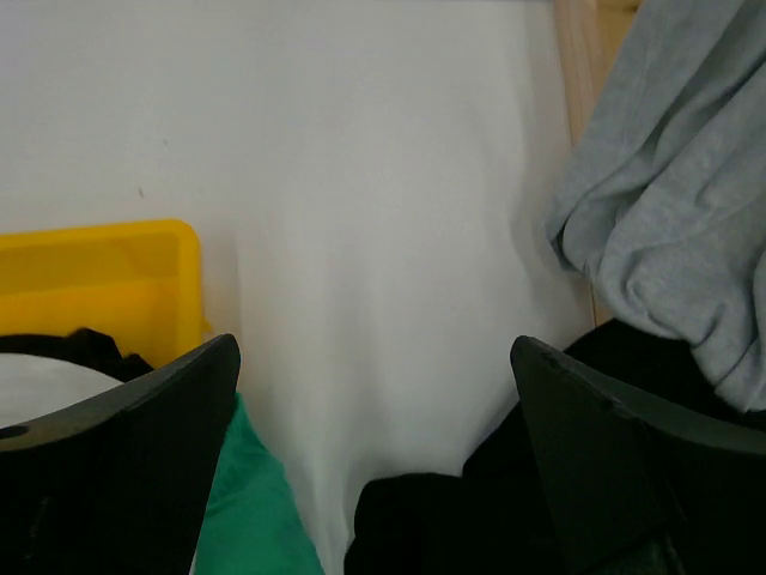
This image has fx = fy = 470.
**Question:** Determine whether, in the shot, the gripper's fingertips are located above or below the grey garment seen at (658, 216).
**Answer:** below

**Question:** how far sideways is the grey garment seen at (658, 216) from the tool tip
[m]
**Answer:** right by 0.17 m

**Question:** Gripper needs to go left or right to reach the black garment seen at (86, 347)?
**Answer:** left

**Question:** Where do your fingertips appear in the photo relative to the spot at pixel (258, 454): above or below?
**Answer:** above

